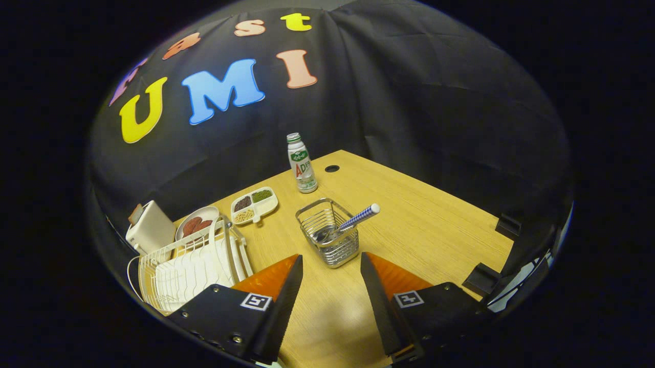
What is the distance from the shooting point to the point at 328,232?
31.4cm

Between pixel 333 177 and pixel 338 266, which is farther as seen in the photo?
pixel 333 177

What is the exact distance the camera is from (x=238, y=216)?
447 mm

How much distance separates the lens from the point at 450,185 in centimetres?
69.5

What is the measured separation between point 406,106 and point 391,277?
2.784 ft

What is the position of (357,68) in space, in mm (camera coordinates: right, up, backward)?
(144, 785, -687)

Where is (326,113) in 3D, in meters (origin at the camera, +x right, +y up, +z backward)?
(-0.033, 0.489, -0.831)

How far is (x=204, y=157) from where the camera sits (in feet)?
1.866

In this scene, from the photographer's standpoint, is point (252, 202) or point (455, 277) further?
point (252, 202)

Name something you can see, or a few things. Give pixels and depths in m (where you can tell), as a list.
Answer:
- white dish rack [179,271]
- spoon [358,217]: 0.213 m
- white bowl [197,222]: 0.424 m
- small wire basket [330,235]
- white box [149,228]
- wooden table [435,225]: 0.307 m

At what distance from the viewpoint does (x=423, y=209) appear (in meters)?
0.361

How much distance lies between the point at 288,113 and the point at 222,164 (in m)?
0.422

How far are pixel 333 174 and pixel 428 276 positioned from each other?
50.3cm

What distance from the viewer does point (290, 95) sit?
0.689 metres

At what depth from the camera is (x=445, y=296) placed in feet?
0.184

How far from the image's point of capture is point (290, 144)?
43.8cm

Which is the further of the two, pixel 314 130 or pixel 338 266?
pixel 314 130

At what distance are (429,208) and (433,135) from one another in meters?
0.511
